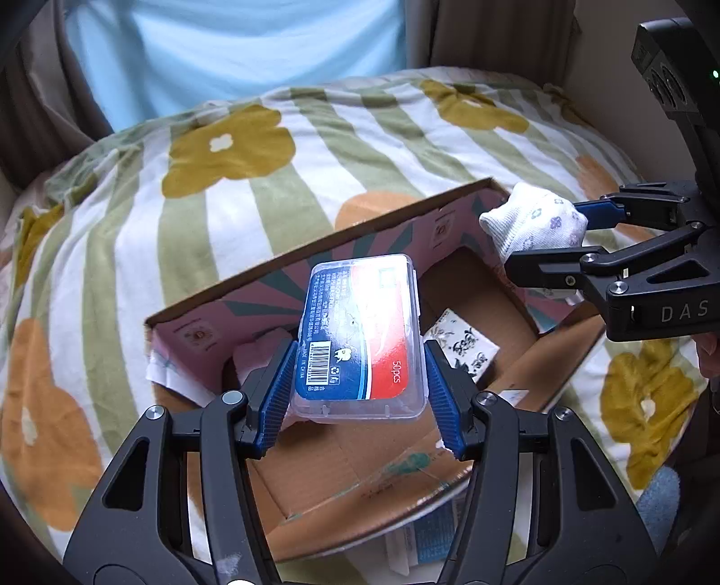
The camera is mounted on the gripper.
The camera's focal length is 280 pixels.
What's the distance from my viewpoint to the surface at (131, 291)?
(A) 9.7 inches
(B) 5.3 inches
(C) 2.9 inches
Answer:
A
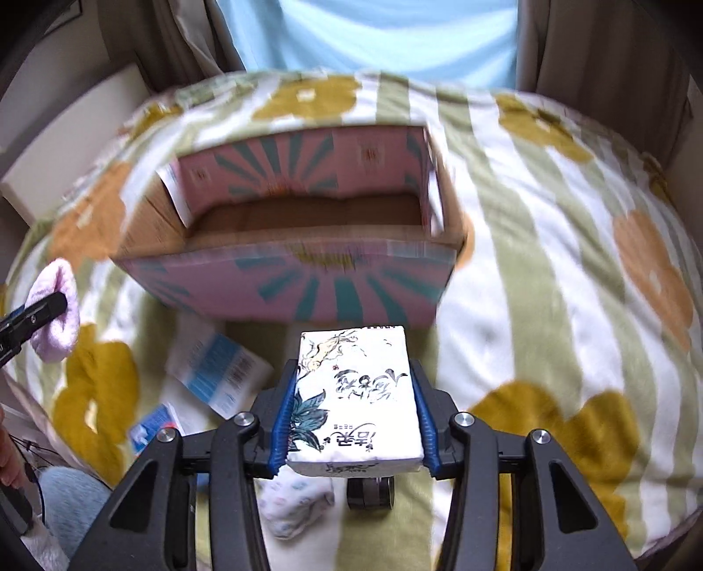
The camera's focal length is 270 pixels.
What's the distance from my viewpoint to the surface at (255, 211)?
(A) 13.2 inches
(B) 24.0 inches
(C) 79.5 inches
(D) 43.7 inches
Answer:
A
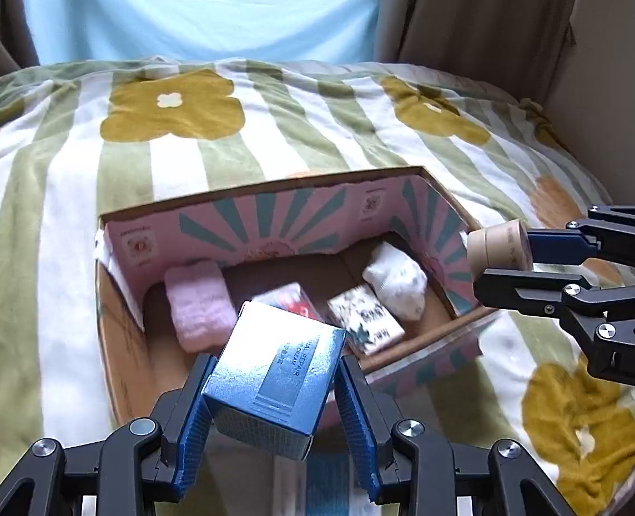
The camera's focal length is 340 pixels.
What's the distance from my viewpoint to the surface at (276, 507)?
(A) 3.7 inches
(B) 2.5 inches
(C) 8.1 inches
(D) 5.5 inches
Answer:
C
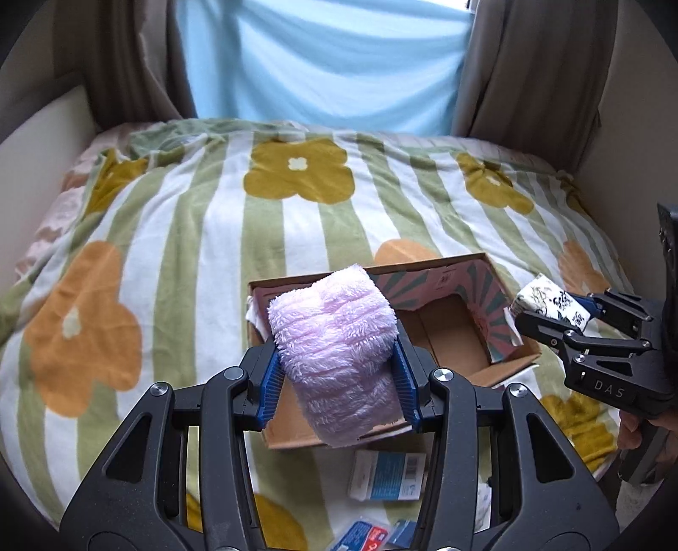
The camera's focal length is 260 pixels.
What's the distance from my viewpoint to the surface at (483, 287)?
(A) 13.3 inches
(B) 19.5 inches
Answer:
A
